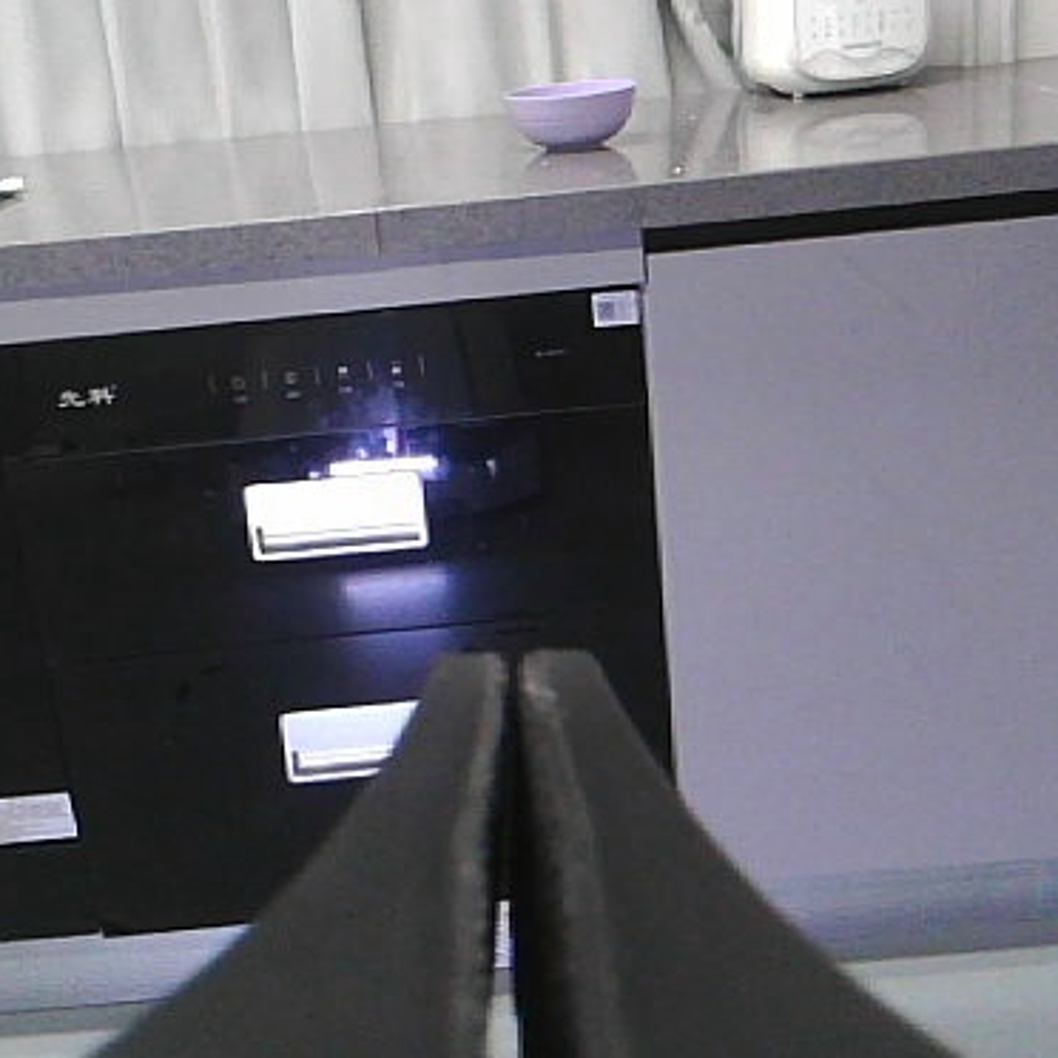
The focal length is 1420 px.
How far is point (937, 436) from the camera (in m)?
1.295
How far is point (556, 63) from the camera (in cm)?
183.2
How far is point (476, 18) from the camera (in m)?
1.790
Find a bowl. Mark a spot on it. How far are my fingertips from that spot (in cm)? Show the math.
Where the fingertips would meet: at (520, 758), depth ≈ 12.0 cm
Bowl: at (570, 115), depth ≈ 138.9 cm
Ahead = object depth - fingertip depth = 138.9 - 12.0 = 126.9 cm
Right of the fingertips ≈ 4.9 cm
Down from the fingertips ≈ -31.2 cm
Total distance = √(ahead² + right² + down²) = √(126.9² + 4.9² + (-31.2)²) = 130.8 cm
